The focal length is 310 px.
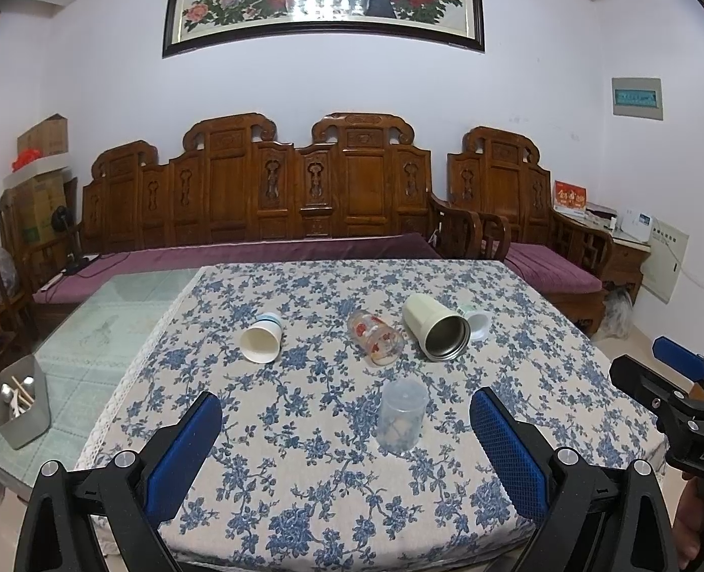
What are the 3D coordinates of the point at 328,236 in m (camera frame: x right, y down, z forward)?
(-0.120, -0.254, 1.560)

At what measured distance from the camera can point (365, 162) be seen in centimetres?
150.3

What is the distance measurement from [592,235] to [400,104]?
122.0 centimetres

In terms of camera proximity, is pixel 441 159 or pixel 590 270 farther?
pixel 441 159

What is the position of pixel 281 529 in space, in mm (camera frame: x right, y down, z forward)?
(-75, 257, 248)

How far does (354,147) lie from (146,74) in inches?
53.14

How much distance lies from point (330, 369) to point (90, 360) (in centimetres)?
52.4

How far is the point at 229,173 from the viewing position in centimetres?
145.5

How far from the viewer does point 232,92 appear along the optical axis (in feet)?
4.374

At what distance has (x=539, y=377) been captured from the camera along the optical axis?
471 mm

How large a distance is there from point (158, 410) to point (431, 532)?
416mm

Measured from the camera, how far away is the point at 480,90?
4.627 feet

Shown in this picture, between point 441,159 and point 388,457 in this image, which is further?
point 441,159

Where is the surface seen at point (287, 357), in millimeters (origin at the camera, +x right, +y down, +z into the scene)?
(-113, 124, 525)

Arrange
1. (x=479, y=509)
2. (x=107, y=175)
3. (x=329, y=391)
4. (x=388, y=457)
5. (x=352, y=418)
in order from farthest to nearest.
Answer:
(x=107, y=175) → (x=329, y=391) → (x=352, y=418) → (x=388, y=457) → (x=479, y=509)

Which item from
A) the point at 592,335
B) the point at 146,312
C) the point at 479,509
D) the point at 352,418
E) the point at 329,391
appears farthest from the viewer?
the point at 592,335

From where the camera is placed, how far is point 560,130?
1.490m

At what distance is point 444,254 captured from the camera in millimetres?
1347

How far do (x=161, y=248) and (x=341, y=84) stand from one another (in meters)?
1.292

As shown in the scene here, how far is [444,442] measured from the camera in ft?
1.191

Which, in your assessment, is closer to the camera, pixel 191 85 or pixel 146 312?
pixel 146 312

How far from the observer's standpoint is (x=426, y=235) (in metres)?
1.567

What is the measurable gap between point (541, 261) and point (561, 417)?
3.718 ft
